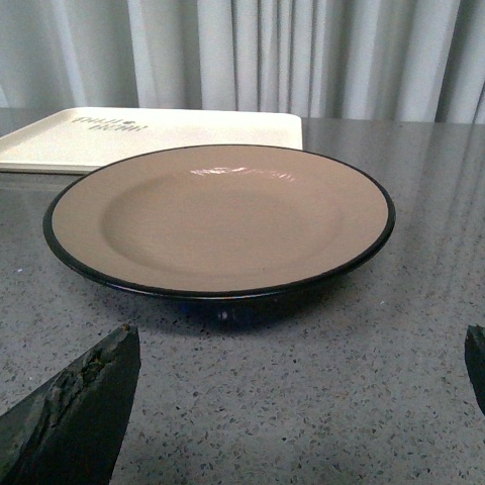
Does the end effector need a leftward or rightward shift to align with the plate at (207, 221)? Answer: left
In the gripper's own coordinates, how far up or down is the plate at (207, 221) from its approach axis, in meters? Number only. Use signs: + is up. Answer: -0.067
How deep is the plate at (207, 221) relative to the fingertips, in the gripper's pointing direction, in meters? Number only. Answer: 0.200
